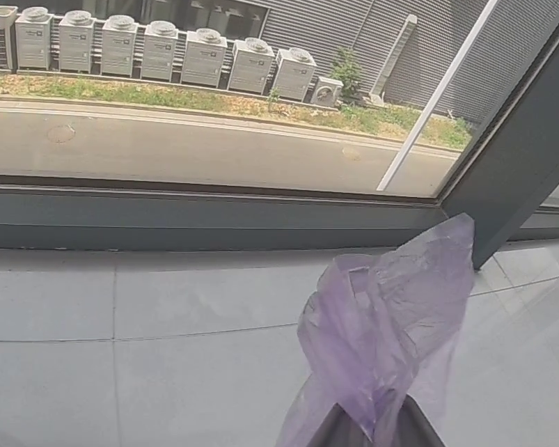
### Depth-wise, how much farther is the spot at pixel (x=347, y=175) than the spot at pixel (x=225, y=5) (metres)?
0.245 meters.

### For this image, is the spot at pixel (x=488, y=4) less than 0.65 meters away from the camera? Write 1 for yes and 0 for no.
1

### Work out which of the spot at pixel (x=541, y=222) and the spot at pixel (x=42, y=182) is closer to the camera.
The spot at pixel (x=42, y=182).

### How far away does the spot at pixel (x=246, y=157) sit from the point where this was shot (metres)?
0.570 meters.

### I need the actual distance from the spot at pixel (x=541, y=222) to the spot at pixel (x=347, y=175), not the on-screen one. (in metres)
0.636 meters.

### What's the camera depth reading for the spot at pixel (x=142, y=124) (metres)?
0.492 meters.

